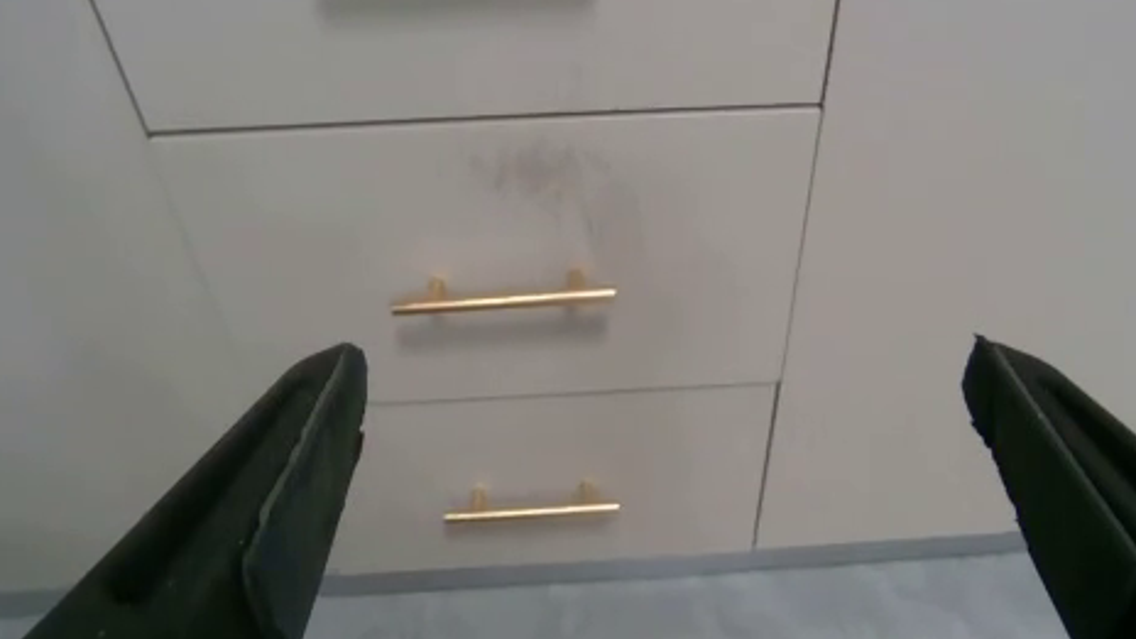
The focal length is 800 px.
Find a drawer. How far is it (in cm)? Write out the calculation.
Location: (307, 33)
Edge pixels: (111, 37), (828, 37)
Apparent size = 828 - 111 = 717 px
Physical size: about 38.8 cm
Depth = focal length * physical size / apparent size = 800 * 38.8 / 717 = 43.3 cm
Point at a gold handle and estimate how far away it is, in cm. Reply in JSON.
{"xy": [437, 302], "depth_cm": 53.0}
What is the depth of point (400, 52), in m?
0.44
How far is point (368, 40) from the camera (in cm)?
43.3
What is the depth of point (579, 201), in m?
0.51
